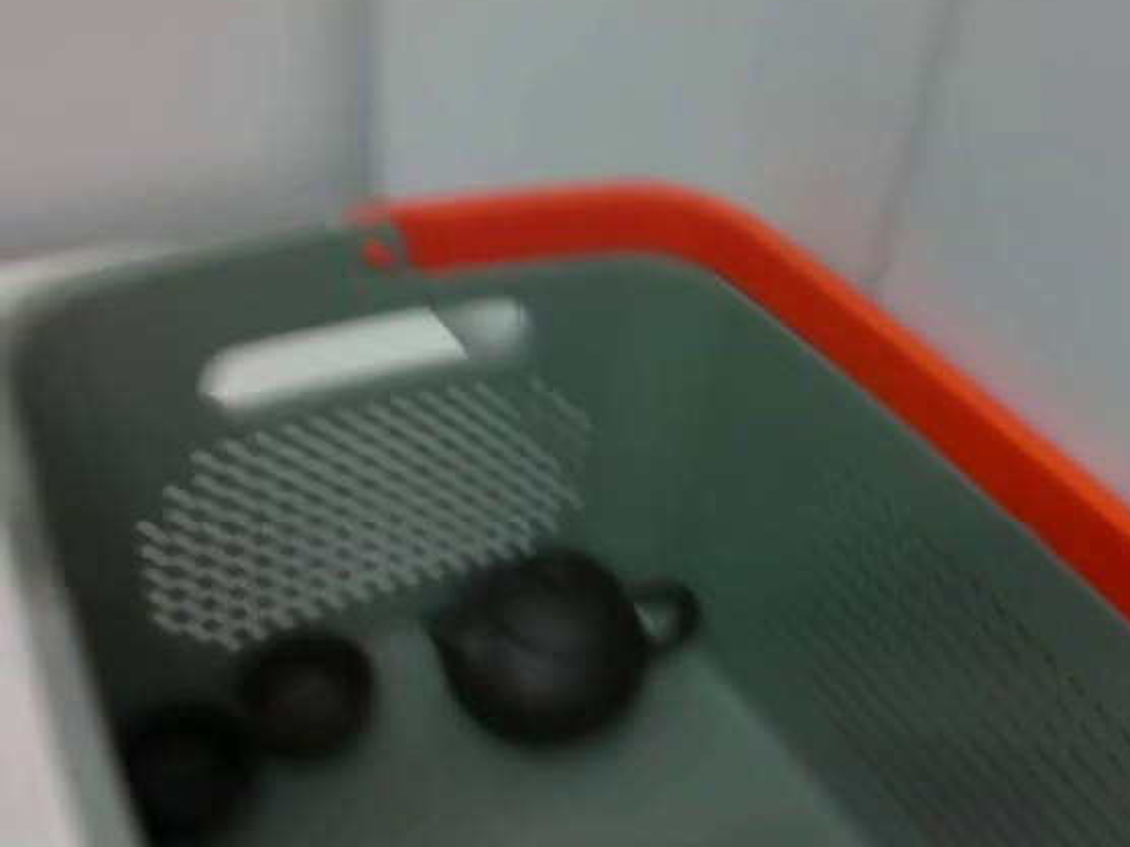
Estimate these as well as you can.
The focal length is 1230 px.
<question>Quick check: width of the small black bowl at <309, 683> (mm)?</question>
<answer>46</answer>
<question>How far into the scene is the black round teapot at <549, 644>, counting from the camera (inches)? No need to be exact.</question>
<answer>18</answer>
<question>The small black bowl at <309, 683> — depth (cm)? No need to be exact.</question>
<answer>46</answer>
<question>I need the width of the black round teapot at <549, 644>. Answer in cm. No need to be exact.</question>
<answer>7</answer>
